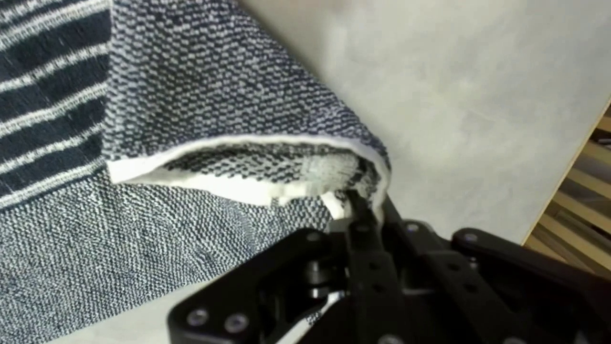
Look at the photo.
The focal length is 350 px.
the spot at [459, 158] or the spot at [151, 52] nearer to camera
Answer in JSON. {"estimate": "spot at [151, 52]"}
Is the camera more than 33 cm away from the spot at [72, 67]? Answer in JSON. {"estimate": false}
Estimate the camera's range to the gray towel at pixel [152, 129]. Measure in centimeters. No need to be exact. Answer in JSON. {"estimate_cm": 15}
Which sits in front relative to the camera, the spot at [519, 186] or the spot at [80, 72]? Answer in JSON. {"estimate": "spot at [80, 72]"}
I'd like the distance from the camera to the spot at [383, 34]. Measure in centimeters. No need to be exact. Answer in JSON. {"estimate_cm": 24}
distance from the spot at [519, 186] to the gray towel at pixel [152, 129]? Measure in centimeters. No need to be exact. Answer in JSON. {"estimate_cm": 37}
